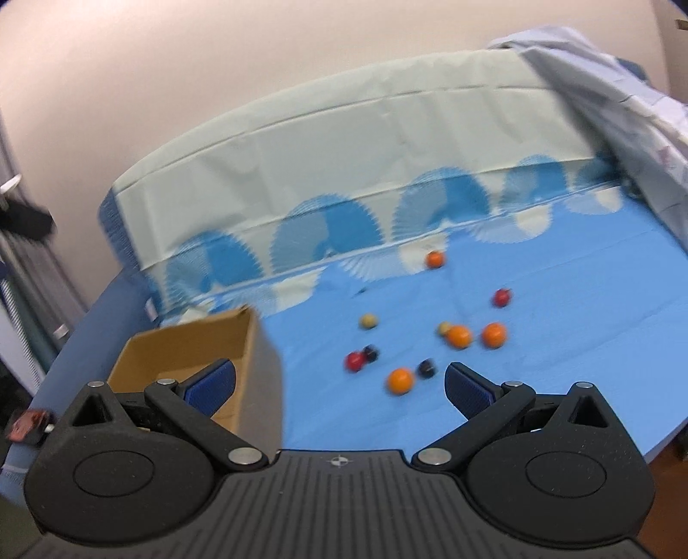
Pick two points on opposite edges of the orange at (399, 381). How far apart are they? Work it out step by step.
Actual size ≈ 3.9 cm
Endpoints: (388, 388), (412, 374)
Apparent size = √((412 - 388)² + (388 - 374)²) = 28 px
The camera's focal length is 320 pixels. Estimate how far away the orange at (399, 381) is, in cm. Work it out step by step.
Depth = focal length · actual size / apparent size = 320 · 3.9 / 28 = 44.6 cm
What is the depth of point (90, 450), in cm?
4.7
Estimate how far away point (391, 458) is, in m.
0.057
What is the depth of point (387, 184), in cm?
71.6
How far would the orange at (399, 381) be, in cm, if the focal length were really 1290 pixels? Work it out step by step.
Depth = focal length · actual size / apparent size = 1290 · 3.9 / 28 = 179.7 cm
